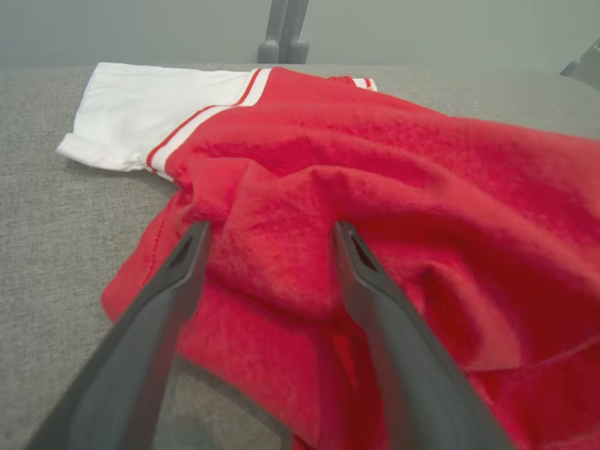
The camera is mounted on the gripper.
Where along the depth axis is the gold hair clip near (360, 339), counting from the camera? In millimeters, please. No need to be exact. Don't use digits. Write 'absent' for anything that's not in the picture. absent
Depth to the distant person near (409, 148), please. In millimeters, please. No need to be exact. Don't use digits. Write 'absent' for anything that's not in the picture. absent
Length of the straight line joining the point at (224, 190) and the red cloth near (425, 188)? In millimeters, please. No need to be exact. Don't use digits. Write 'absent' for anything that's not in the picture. Seventy-one millimetres
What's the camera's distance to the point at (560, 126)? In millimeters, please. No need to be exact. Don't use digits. Three hundred fifteen millimetres
